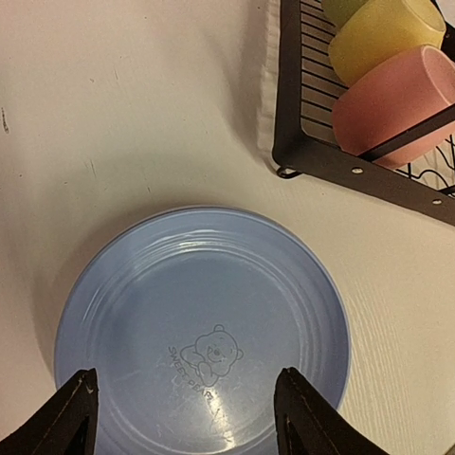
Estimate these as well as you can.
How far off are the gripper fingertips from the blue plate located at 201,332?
12 centimeters
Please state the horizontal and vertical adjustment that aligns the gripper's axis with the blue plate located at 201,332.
right by 1 centimeter; down by 7 centimeters
